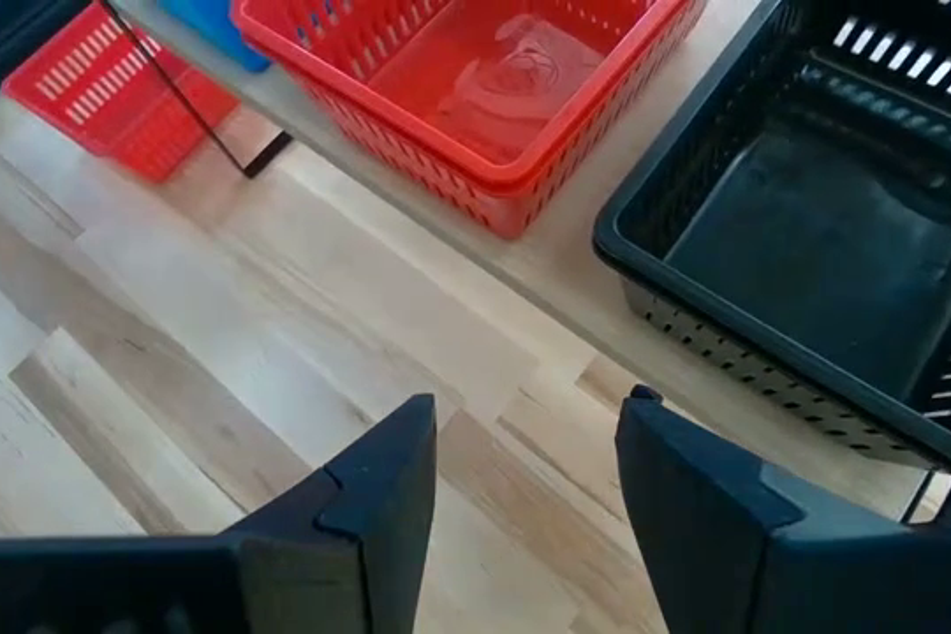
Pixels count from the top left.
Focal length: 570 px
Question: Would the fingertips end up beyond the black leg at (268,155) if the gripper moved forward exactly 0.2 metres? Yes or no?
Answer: no

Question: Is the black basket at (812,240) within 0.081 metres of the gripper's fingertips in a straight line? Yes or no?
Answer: no

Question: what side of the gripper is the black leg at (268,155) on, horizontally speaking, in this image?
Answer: left

